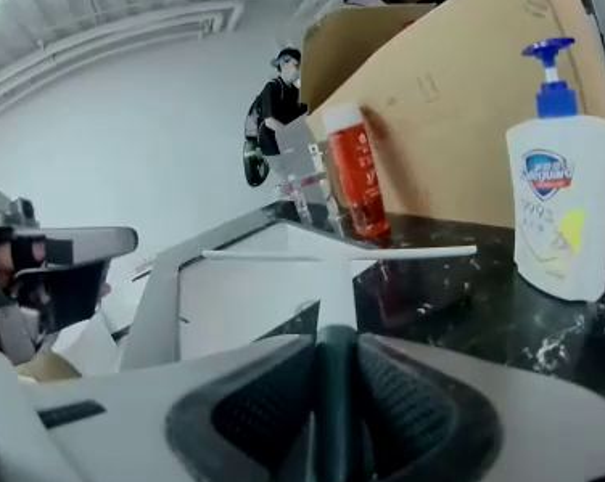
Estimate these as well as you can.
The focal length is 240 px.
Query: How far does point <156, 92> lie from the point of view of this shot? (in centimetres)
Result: Around 194 centimeters
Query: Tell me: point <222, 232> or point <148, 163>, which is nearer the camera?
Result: Point <222, 232>
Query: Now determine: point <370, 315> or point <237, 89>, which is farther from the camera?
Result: Point <237, 89>
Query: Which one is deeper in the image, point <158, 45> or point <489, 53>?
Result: Point <158, 45>
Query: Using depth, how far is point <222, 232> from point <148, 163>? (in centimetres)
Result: Around 186 centimeters
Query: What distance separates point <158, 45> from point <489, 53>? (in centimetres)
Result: Around 291 centimeters
